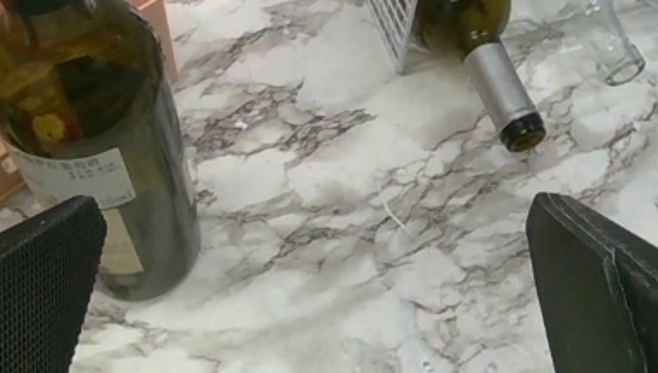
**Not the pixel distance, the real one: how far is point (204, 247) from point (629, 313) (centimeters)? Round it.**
38

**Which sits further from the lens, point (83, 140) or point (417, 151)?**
point (417, 151)

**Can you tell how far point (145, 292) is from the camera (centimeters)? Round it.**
44

